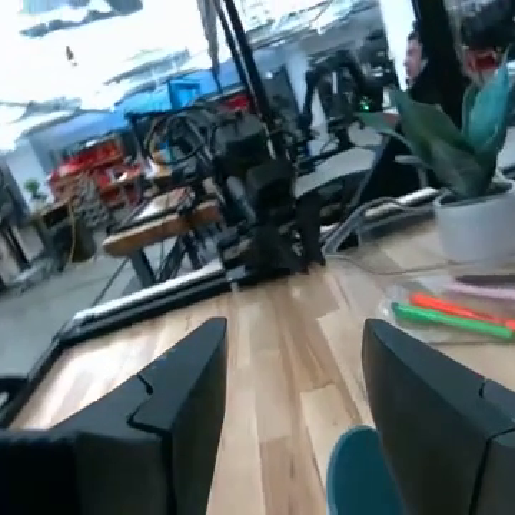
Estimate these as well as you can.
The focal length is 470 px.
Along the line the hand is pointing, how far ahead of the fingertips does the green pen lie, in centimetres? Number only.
35.1
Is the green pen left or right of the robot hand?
right
